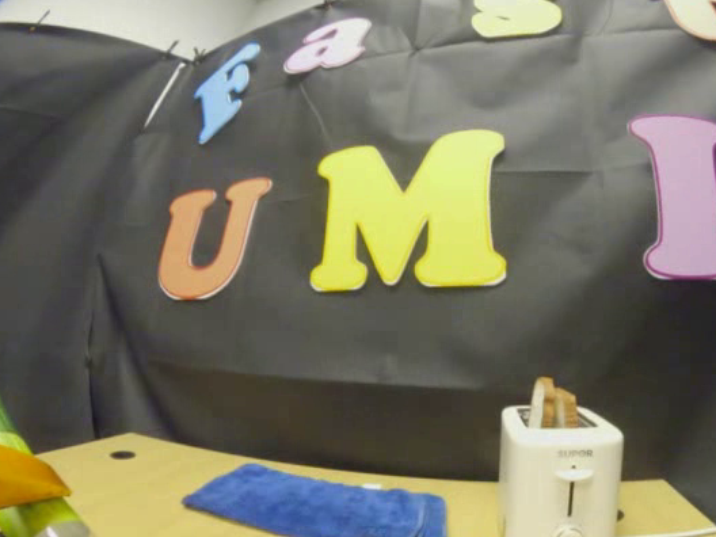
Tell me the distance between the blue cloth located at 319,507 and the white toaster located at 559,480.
I get 32.8 centimetres.
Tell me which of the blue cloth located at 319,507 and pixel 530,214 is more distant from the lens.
That would be pixel 530,214.
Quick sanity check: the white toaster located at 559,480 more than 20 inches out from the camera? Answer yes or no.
No
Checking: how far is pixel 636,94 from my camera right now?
It's 59.8 centimetres away.
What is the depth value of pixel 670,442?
I'd say 50.5 centimetres.
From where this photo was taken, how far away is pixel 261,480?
62.5 centimetres.
